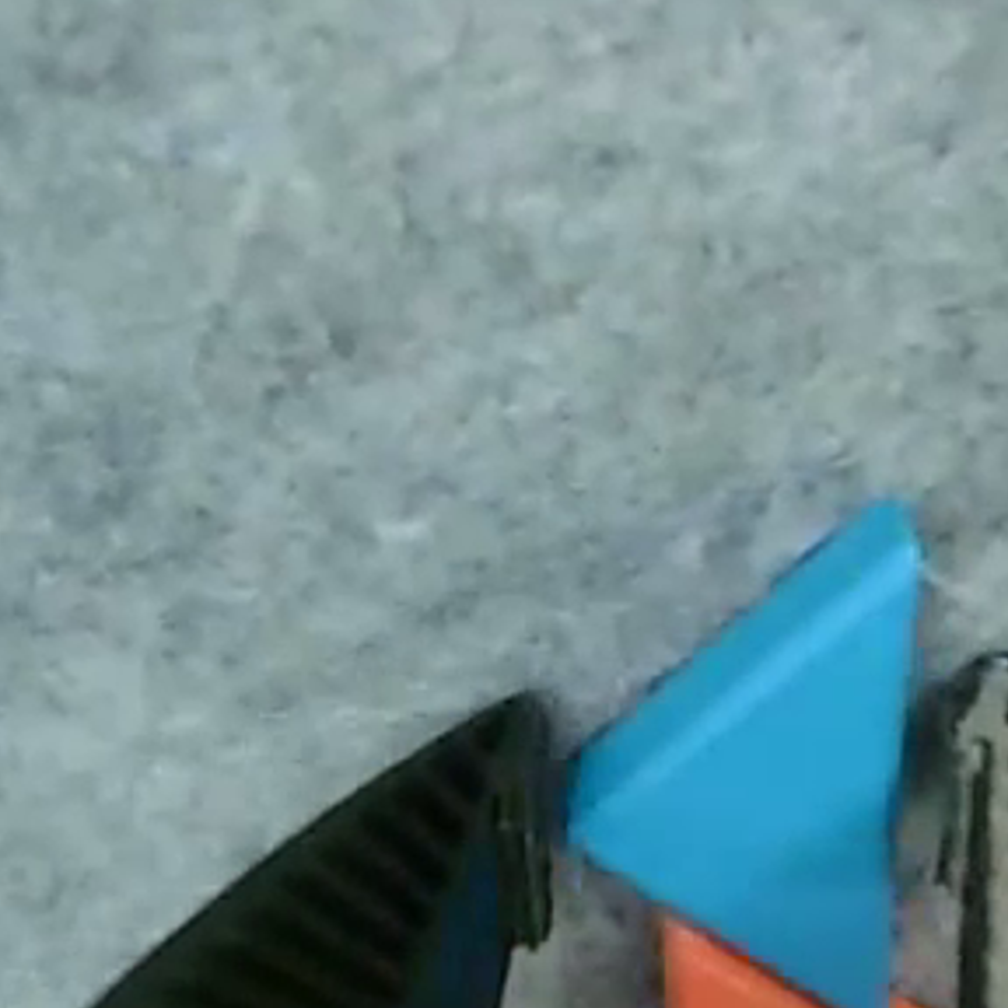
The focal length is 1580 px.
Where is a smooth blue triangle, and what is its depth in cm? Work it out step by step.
Position in the image: (733, 796)
Opposite edges: (593, 743), (897, 765)
Size in pixels = sqrt((897 - 593)^2 + (765 - 743)^2) = 305 px
Real size ≈ 2.2 cm
Distance from the camera = focal length * real size / size in pixels = 1580 * 2.2 / 305 = 11.4 cm
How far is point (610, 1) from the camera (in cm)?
8.9
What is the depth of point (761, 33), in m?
0.091
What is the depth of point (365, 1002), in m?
0.094
